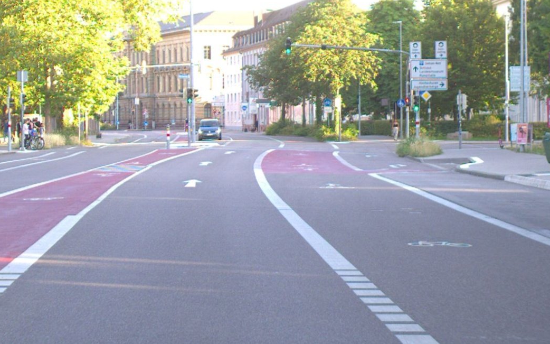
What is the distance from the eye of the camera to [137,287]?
658 inches

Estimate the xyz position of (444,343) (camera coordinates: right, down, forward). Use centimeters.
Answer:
(119, 119, 1269)

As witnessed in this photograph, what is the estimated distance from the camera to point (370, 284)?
17127mm

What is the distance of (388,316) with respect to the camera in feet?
47.3

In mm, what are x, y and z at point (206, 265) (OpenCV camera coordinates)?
(-738, 990, 19359)

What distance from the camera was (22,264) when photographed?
19.0 metres

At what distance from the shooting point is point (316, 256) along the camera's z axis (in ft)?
67.6

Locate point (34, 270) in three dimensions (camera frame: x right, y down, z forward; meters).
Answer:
(-2.46, 1.00, 18.47)

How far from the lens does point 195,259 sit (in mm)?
20150

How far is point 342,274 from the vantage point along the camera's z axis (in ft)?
59.7

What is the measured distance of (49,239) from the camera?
903 inches

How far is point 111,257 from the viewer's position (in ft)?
66.6
